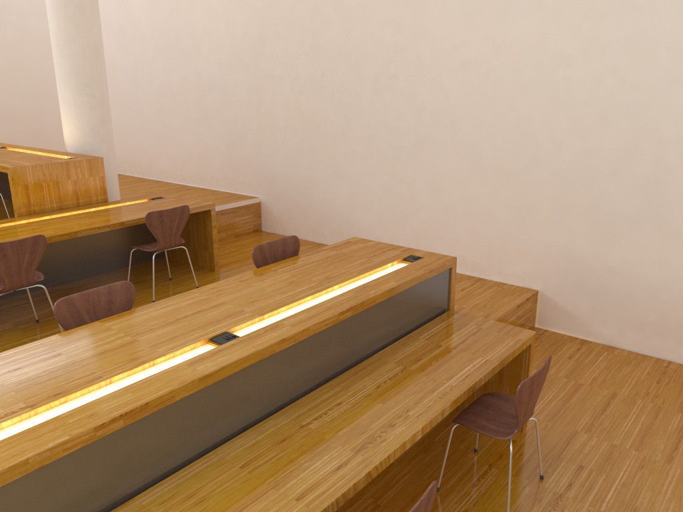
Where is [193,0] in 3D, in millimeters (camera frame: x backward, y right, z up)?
(-6461, -1621, 2794)

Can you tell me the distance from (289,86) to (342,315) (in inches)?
149

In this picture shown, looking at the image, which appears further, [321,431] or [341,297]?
[341,297]

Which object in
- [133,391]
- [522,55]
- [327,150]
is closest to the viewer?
[133,391]

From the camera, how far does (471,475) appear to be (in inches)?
117

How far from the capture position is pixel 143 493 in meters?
1.96

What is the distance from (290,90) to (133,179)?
292 cm

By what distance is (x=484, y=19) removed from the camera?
14.7 ft

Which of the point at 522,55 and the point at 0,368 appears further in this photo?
the point at 522,55

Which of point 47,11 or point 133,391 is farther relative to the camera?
point 47,11

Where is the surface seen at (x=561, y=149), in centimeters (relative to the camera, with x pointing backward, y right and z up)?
(-434, 162, 78)

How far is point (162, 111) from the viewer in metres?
7.25

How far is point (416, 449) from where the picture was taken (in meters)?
3.19

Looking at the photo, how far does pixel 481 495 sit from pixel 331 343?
3.47 feet

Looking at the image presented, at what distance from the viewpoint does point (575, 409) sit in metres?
3.57

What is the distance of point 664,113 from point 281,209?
372cm

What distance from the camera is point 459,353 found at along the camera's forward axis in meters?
2.95

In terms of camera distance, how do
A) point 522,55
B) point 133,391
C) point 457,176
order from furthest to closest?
point 457,176, point 522,55, point 133,391

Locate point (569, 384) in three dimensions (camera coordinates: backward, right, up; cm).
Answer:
(-387, 149, -84)

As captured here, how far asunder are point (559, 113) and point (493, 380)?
209cm

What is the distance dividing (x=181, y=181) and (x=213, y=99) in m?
1.23

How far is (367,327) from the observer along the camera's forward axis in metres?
2.87

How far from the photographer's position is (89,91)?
524 centimetres
